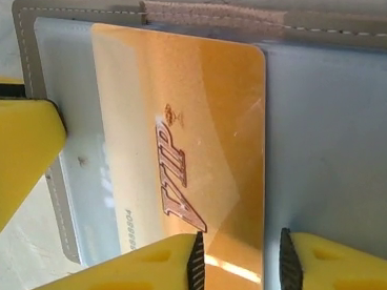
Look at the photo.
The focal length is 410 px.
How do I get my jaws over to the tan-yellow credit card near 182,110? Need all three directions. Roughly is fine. The tan-yellow credit card near 182,110 is 1 in to the left, 1 in up and 1 in forward.
